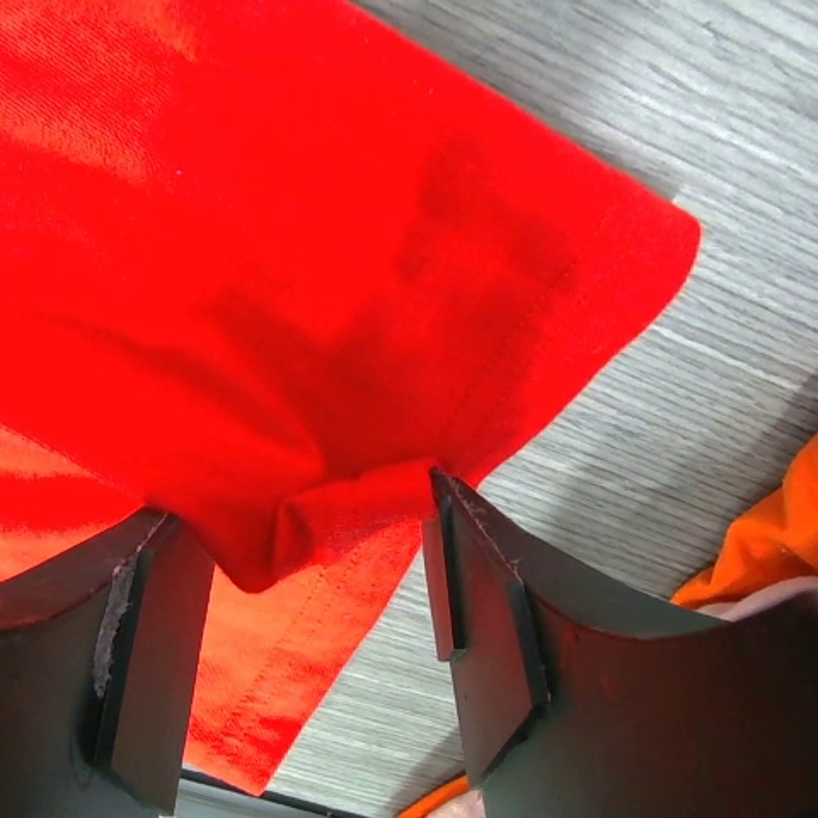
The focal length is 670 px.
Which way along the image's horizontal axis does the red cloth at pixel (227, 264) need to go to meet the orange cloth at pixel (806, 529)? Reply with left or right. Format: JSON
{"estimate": "right"}
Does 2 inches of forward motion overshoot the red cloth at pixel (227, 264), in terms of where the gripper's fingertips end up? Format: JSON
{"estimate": true}
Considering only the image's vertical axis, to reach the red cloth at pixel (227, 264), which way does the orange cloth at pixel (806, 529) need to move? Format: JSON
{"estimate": "up"}
